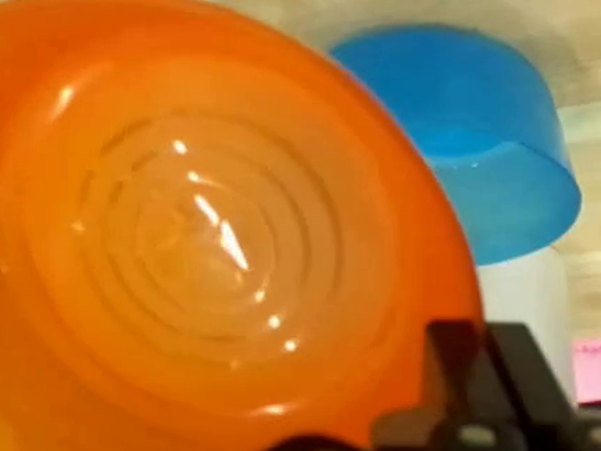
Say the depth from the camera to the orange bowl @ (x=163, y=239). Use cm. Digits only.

20.3

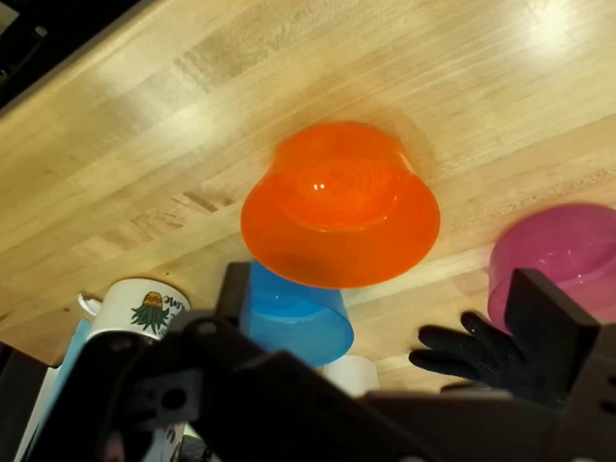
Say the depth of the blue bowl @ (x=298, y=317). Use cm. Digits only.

44.1

